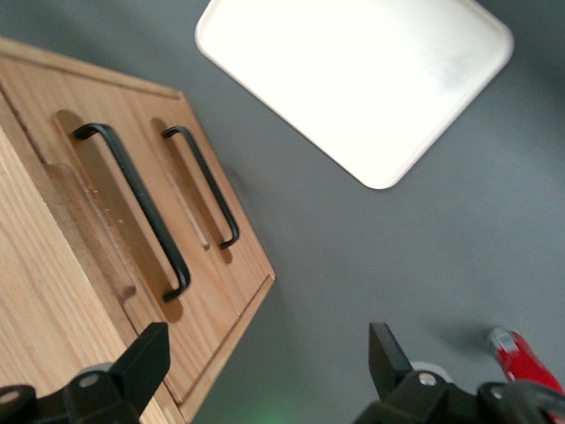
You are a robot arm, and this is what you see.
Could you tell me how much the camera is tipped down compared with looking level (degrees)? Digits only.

73

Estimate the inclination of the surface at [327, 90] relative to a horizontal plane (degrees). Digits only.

0

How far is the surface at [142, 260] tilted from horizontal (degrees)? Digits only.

87

